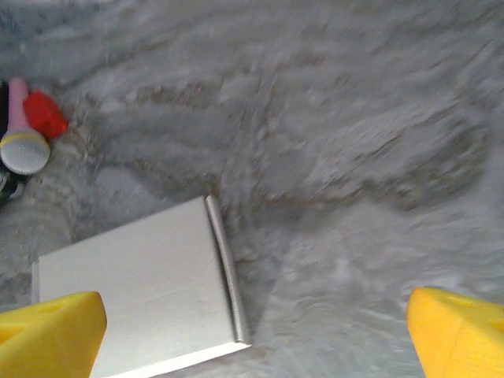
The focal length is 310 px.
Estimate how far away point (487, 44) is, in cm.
29.2
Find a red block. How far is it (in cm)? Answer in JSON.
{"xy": [42, 112], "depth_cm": 39.9}
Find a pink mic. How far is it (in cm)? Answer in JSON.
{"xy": [25, 151], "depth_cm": 37.4}
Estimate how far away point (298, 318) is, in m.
0.262
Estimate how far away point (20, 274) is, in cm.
36.1
